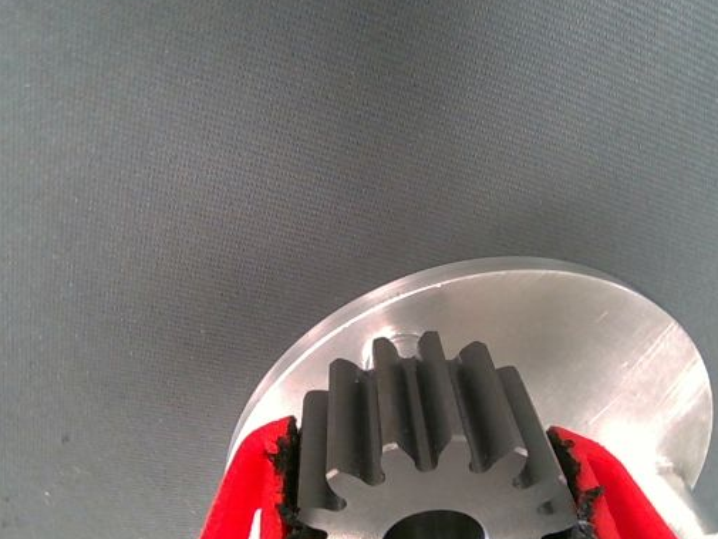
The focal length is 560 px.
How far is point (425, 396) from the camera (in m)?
0.081
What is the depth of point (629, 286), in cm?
12.6
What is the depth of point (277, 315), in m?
0.122
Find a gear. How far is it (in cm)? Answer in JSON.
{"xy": [437, 498], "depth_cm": 7.5}
